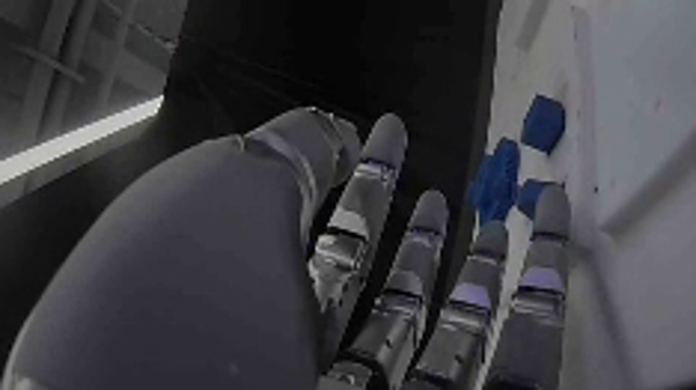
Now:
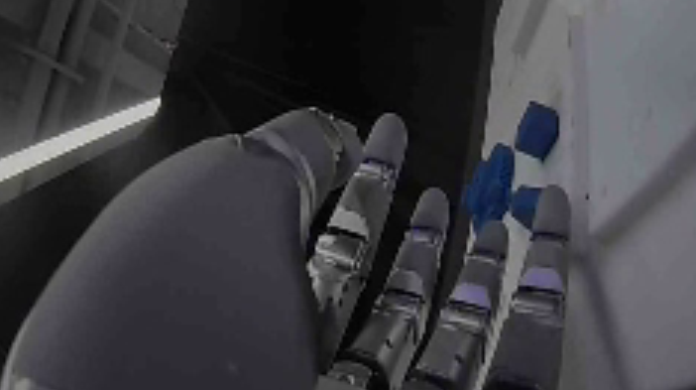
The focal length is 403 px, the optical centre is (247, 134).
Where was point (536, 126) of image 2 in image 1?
[543, 119]
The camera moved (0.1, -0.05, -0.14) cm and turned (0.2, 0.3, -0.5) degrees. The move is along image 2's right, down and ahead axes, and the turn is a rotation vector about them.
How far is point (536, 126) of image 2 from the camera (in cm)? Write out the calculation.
Match in image 1: (543, 119)
Lens distortion: too large to triangulate
Estimated depth ≈ 14.4 cm
